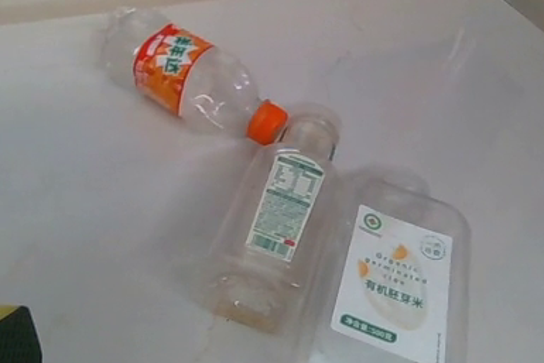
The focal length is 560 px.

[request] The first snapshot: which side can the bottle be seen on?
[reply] Left.
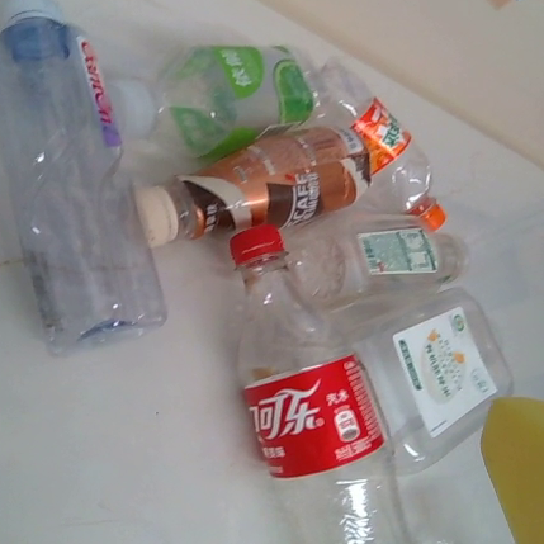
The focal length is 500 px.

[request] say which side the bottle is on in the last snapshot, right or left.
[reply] Left.
